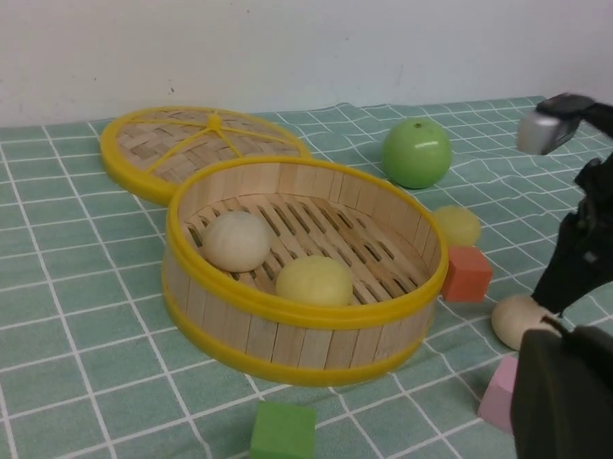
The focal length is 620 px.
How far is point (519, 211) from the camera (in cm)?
69.8
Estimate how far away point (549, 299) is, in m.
0.45
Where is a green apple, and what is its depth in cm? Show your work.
Position in the image: (415, 152)
Edges: (416, 118), (416, 188)
Apparent size = 188 - 118 = 70 px
Physical size ≈ 7.7 cm
Distance from the camera = focal length · physical size / apparent size = 620 · 7.7 / 70 = 68.2 cm
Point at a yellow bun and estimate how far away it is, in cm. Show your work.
Position in the image: (314, 281)
Edges: (278, 276), (351, 284)
Apparent size = √((351 - 278)² + (284 - 276)²) = 73 px
Physical size ≈ 5.1 cm
Distance from the camera = focal length · physical size / apparent size = 620 · 5.1 / 73 = 43.3 cm
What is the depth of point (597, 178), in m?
0.43
